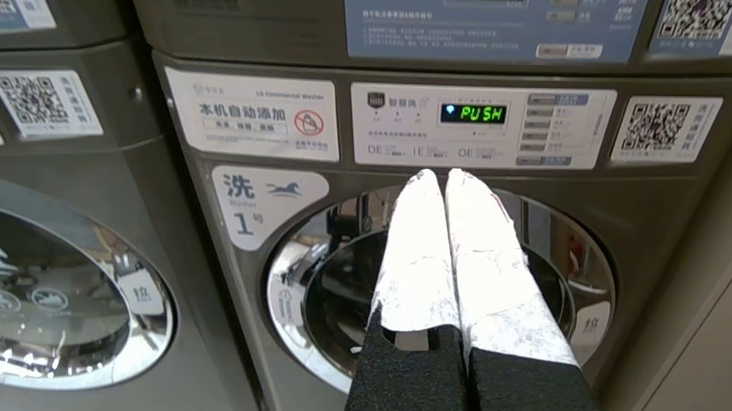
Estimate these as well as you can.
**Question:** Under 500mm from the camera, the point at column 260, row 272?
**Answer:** No.

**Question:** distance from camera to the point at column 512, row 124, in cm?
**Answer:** Depth: 55.5cm.

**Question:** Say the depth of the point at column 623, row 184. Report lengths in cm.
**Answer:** The camera is 61.0cm from the point at column 623, row 184.

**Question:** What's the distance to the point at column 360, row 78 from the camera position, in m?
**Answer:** Looks like 0.537m.

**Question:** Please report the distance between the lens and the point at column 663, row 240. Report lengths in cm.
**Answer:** Maybe 67.5cm.

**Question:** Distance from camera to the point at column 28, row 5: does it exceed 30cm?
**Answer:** Yes.

